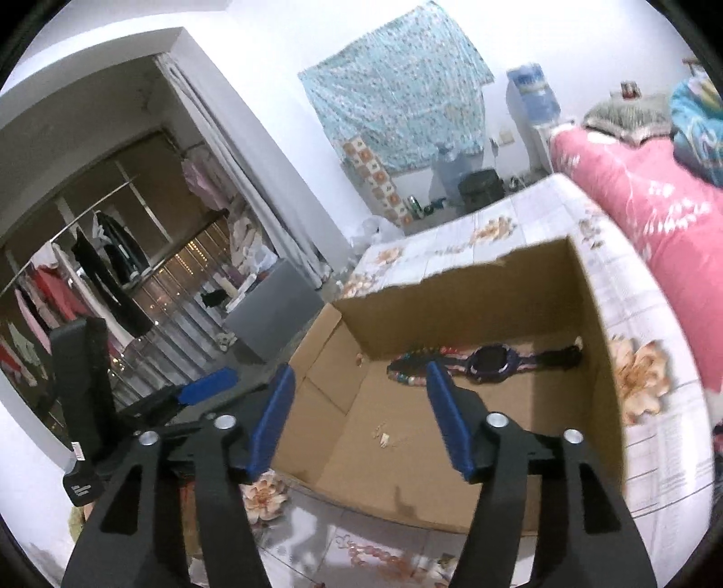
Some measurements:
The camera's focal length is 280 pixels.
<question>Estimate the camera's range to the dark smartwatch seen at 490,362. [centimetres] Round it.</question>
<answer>26cm or so.</answer>
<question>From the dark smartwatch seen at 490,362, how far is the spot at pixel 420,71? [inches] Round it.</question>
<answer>It comes to 78in.</answer>
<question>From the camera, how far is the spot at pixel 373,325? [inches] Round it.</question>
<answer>Around 14in.</answer>
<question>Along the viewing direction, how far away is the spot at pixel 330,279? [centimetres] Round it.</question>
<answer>It's roughly 206cm from the lens.</answer>
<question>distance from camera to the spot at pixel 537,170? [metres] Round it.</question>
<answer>About 1.52m from the camera.</answer>
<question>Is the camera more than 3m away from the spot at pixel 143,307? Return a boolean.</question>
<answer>false</answer>
